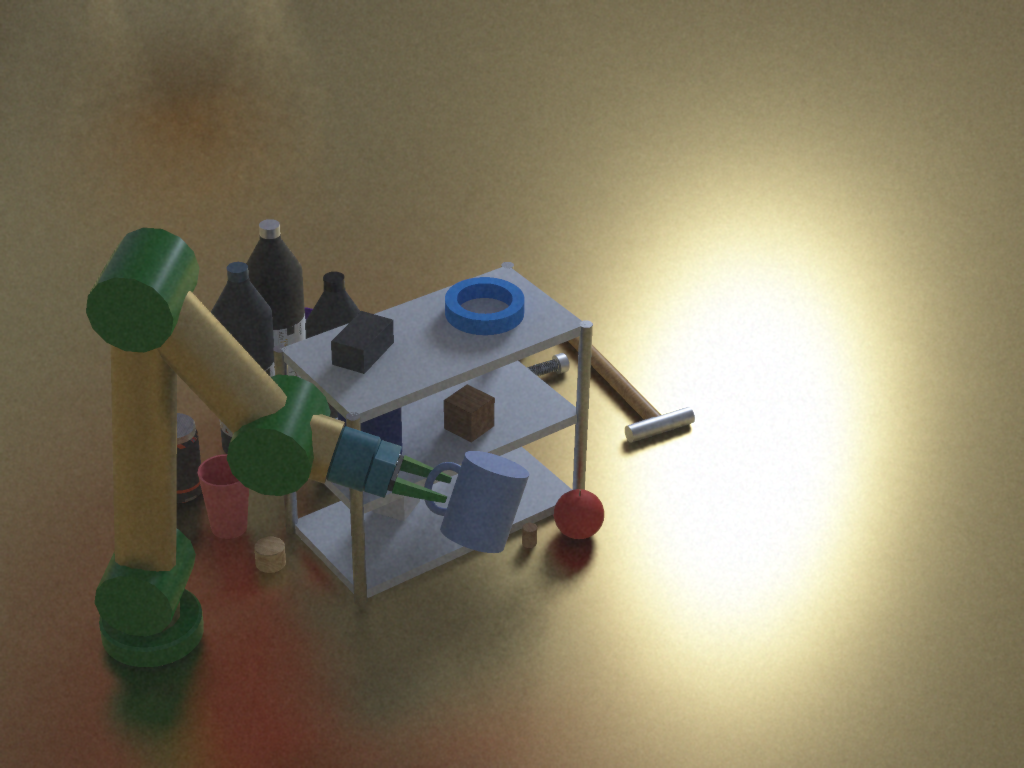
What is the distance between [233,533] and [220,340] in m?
0.530

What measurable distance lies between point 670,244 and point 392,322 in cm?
96.0

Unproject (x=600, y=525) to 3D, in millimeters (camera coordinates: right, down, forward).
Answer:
(124, 199, 2652)

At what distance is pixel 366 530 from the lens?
265.7 cm

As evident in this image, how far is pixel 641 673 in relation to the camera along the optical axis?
2.455 meters

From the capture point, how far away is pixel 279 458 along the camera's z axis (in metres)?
2.234

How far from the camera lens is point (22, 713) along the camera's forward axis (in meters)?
2.380

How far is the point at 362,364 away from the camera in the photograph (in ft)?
8.022

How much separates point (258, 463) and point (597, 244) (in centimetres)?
122.2

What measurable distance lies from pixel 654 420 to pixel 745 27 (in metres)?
1.489

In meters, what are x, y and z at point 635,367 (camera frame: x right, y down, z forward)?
(0.197, -0.026, 3.020)

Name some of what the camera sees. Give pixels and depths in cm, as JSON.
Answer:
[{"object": "block", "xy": [469, 413], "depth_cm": 255.5}]

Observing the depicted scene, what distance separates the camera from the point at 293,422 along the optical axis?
2234 millimetres

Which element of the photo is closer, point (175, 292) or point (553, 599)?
point (175, 292)

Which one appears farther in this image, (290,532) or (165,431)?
(290,532)

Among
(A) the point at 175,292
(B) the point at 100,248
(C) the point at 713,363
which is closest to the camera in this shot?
(A) the point at 175,292

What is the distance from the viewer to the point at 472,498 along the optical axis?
225.4 cm

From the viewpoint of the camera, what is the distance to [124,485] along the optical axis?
2.311 m
